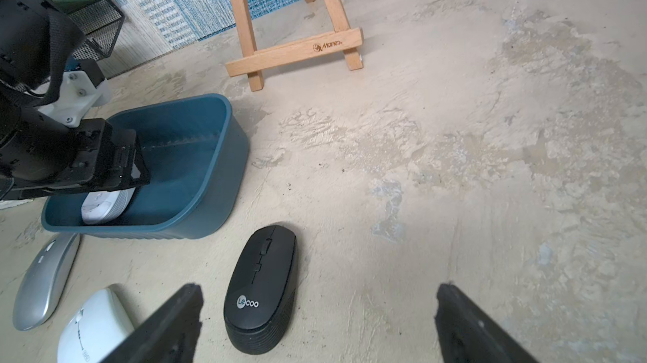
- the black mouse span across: 2.4 inches
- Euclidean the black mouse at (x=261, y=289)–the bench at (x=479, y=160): 8.9 inches
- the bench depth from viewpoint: 10.1 inches
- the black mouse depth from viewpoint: 9.0 inches
